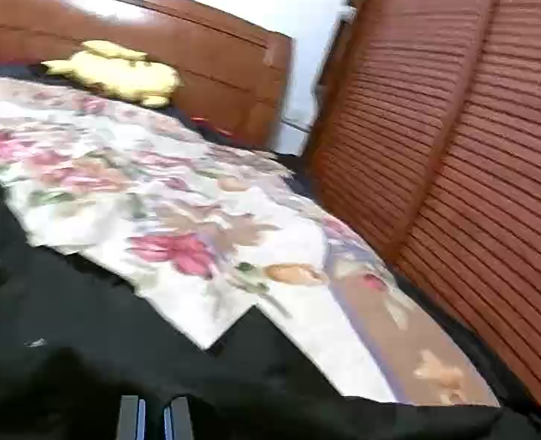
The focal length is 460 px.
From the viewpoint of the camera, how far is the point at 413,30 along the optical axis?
1.222 m

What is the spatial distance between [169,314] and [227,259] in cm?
19.6

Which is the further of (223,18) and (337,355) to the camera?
(223,18)

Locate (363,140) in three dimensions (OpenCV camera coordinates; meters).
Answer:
(0.280, -0.238, 1.334)

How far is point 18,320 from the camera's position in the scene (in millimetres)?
341

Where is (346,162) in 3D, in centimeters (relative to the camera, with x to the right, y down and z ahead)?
(23.8, -17.8, 139.5)

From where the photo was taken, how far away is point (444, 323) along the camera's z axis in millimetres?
688

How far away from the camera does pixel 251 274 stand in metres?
0.639

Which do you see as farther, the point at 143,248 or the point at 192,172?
the point at 192,172

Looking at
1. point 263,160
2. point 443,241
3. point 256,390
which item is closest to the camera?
point 256,390

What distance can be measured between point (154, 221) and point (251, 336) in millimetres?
385

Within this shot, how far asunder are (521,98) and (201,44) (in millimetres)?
1325

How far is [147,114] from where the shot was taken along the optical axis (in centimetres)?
139.7

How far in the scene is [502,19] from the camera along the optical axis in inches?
33.55

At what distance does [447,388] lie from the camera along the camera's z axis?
19.16 inches

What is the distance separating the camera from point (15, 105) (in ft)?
3.727

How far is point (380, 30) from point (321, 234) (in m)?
0.964

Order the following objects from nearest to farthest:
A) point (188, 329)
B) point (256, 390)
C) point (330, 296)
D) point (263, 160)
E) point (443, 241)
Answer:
point (256, 390), point (188, 329), point (330, 296), point (443, 241), point (263, 160)

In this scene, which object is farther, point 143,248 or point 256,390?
point 143,248

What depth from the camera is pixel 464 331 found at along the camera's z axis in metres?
0.694

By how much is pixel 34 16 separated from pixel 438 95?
4.863 feet

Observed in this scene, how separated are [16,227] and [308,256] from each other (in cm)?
42.6

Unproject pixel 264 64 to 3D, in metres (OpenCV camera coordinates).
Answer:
(-0.001, -0.653, 1.861)
